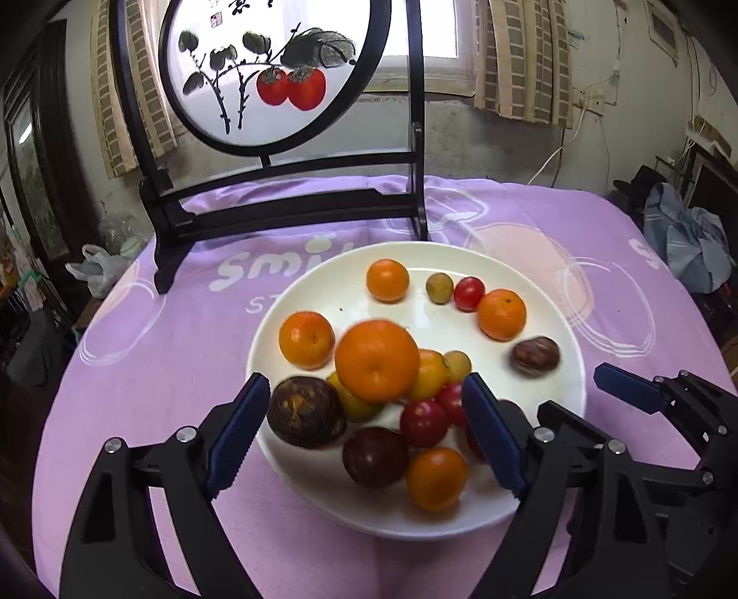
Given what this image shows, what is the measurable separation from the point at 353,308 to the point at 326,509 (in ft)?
0.571

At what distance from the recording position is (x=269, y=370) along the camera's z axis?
0.651 ft

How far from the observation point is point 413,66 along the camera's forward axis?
201mm

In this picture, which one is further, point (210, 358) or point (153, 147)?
point (153, 147)

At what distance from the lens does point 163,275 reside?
1.024 ft

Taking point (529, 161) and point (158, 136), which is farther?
point (529, 161)

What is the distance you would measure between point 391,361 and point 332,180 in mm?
411

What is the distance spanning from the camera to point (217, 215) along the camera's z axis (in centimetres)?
32.8

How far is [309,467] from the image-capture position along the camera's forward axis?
0.500 ft

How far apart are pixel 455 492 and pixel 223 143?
397 millimetres

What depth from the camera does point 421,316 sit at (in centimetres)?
24.8

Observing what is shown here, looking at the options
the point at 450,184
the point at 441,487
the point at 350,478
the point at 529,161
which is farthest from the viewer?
the point at 529,161

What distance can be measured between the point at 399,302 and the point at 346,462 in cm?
15.5

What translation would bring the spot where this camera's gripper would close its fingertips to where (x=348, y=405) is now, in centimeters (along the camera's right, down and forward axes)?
(-1.0, 2.7, 3.3)

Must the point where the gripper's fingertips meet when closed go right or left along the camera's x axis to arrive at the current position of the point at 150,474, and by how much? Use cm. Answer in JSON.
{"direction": "left", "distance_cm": 6.4}

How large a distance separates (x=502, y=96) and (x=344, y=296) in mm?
691

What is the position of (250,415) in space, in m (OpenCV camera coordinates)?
(-0.042, 0.042, 0.093)

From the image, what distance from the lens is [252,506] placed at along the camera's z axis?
146mm

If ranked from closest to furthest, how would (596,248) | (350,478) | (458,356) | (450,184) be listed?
(350,478) → (458,356) → (596,248) → (450,184)

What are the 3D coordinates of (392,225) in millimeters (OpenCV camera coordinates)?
(35, -99, 351)

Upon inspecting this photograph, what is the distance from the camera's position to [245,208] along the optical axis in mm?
324

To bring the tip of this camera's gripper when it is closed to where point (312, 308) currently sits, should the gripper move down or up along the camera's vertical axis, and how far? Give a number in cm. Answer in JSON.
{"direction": "up", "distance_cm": 3.0}

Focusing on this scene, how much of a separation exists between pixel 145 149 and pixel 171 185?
0.076 metres

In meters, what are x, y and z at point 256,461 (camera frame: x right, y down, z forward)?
(-0.078, 0.113, 0.170)

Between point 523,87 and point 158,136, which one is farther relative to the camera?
point 158,136

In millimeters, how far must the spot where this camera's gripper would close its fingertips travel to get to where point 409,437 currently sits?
50

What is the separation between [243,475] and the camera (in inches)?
6.36
